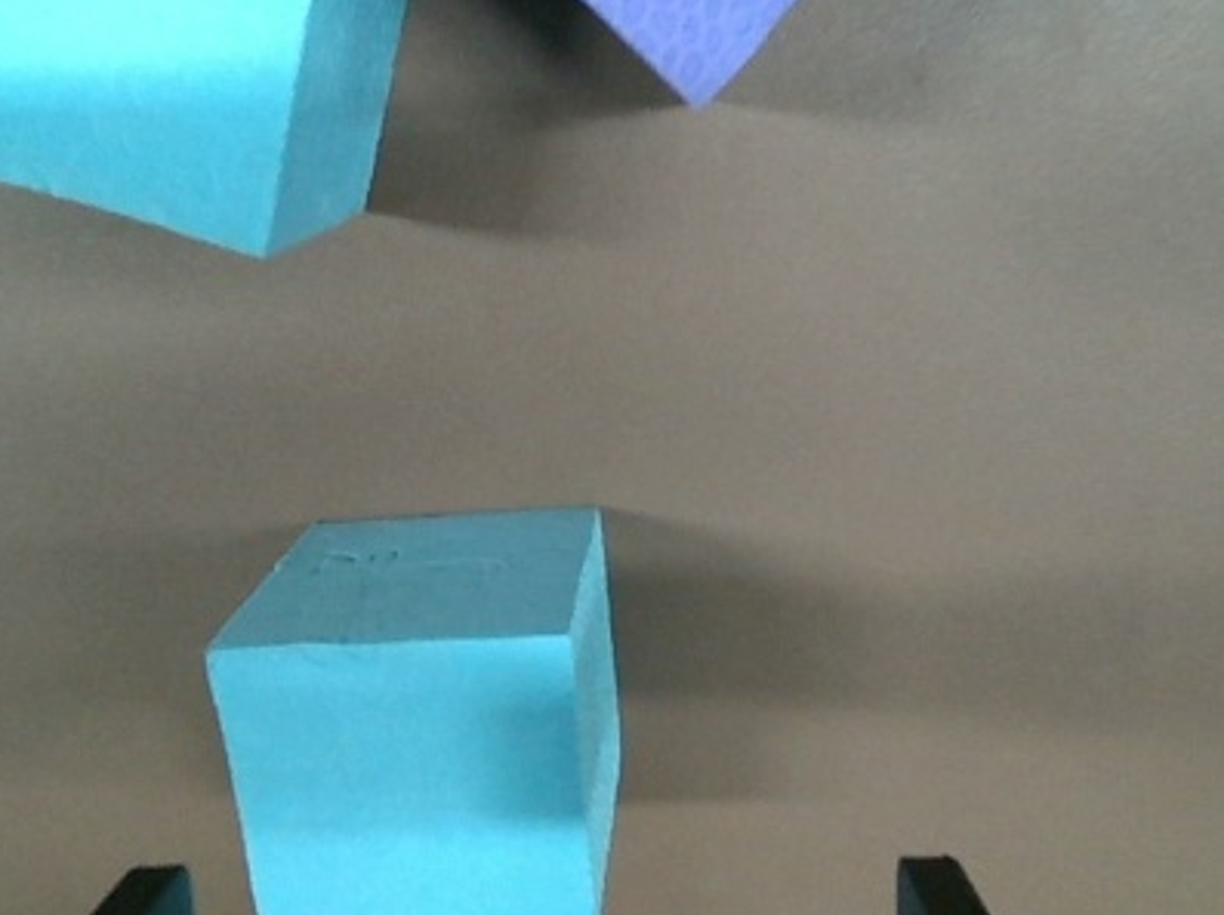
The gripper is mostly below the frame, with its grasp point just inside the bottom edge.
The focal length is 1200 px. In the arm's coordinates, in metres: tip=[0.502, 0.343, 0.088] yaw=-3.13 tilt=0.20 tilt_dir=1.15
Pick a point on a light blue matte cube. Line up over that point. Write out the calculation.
Light blue matte cube: at (417, 697)
Spot straight below the gripper: (575, 751)
Gap right in the picture ≈ -0.026 m
Gap up in the picture ≈ 0.009 m
Picture right, in the arm's axes = (cos(yaw), sin(yaw)) = (cos(-3.13), sin(-3.13)) = (-1.000, -0.012)
Picture up, in the arm's axes = (-sin(yaw), cos(yaw)) = (0.012, -1.000)
Move = gap right · picture right + gap up · picture up = -0.026 · (-1.000, -0.012) + 0.009 · (0.012, -1.000) = (0.026, -0.009) m
Target = tip + move = (0.502, 0.343) + (0.026, -0.009) = (0.528, 0.334) m
Distance to move = √(0.026² + (-0.009)²) = 0.028 m
Already lined up (within 0.02 m)? 0.028 ≥ 0.02, so no
